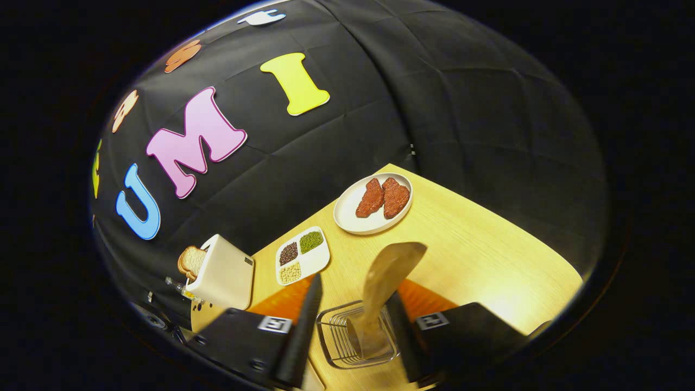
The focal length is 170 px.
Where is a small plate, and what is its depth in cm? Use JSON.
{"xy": [372, 224], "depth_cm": 36.2}
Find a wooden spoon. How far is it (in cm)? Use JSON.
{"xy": [402, 261], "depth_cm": 9.0}
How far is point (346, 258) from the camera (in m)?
0.333
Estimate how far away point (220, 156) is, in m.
0.444
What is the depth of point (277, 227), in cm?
61.4
